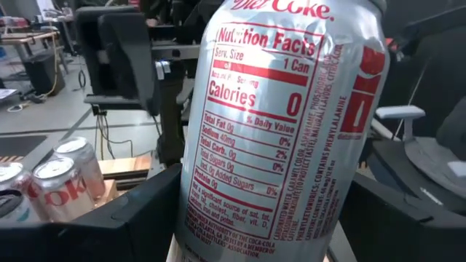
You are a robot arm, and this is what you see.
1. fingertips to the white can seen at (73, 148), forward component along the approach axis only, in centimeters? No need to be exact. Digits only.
29
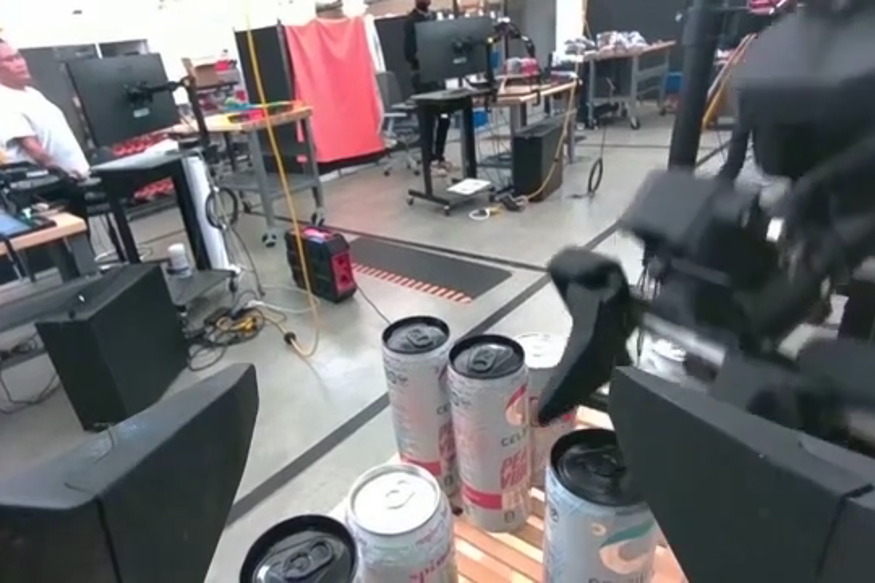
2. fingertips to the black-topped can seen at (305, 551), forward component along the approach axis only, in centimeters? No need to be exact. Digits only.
9
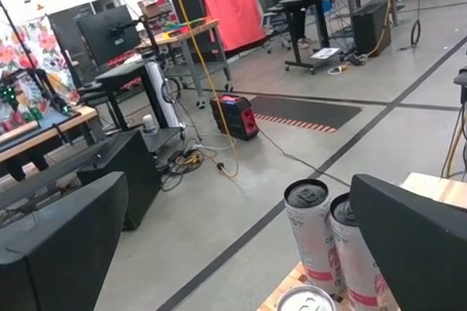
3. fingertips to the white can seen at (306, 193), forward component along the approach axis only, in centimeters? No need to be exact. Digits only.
26
